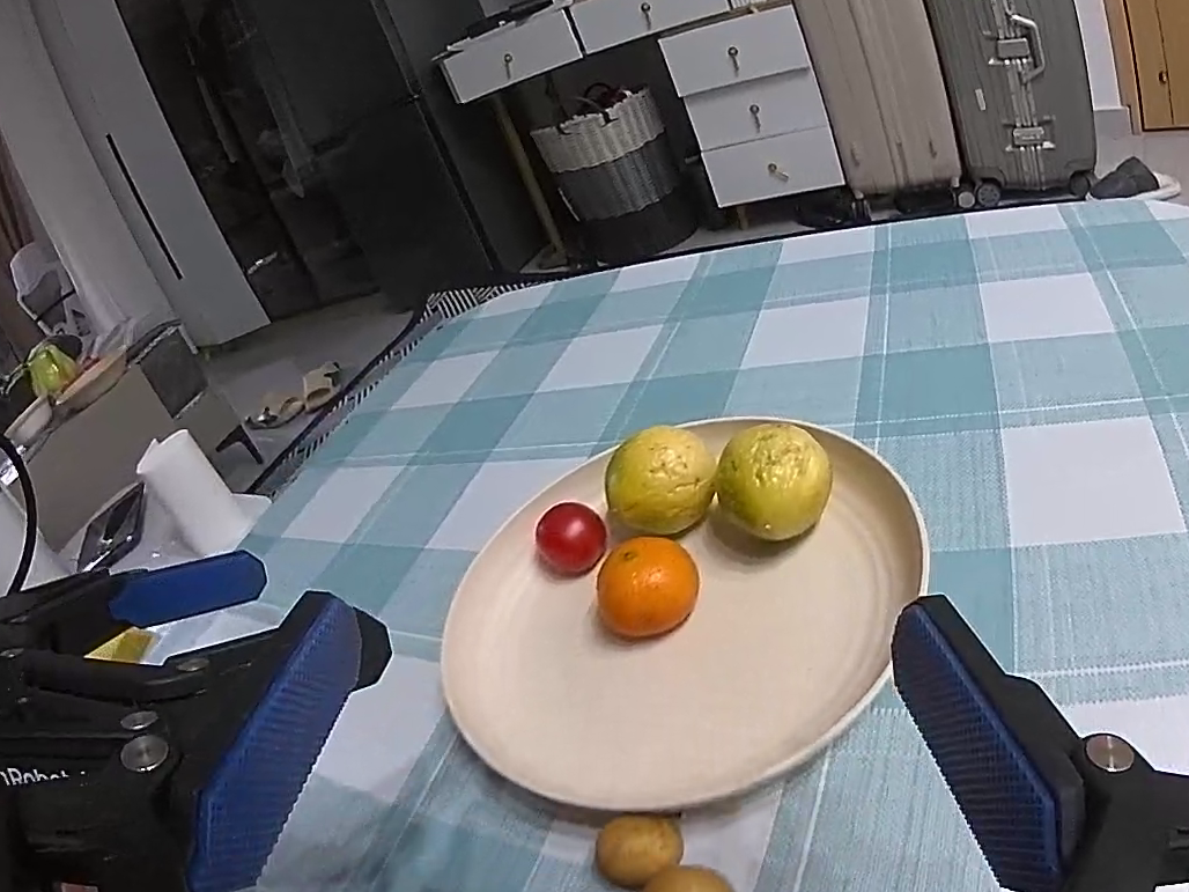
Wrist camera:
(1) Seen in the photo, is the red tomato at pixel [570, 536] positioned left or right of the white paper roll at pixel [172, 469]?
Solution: right
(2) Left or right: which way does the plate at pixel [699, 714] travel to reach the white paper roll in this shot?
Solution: left
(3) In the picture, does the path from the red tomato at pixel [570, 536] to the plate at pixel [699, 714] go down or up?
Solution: down
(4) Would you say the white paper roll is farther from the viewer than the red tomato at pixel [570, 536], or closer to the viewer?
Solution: farther
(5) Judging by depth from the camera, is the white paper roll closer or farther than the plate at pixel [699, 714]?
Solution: farther
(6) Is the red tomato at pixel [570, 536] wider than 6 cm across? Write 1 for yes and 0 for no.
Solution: 0
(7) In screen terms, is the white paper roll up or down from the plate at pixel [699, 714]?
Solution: up
